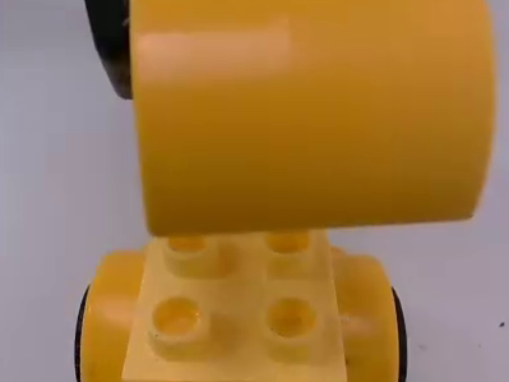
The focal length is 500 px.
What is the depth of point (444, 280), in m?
0.139
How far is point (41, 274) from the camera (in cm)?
13.7
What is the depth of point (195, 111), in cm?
4.8
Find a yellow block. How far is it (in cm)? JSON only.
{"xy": [314, 83], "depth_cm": 4.7}
